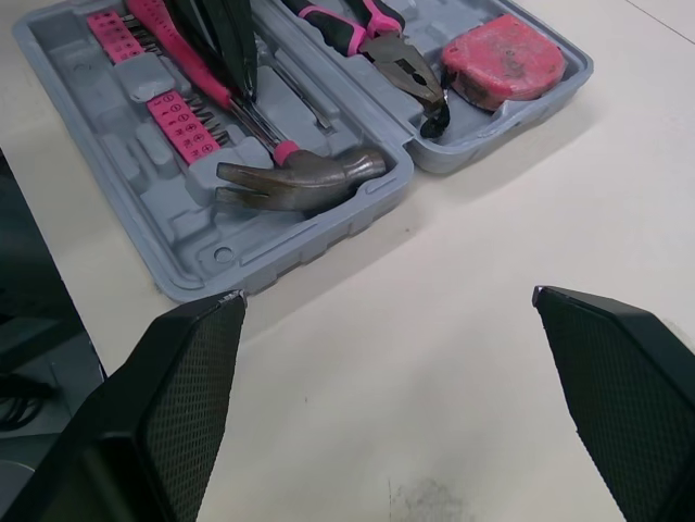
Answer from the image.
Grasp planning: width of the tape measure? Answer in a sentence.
A grasp on the tape measure requires a jaw opening of about 6.1 cm.

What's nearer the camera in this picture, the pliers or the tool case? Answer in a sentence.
Between the pliers and the tool case, the one closer to the camera is the tool case.

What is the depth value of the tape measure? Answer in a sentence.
The picture puts the tape measure at a depth of 22.8 cm.

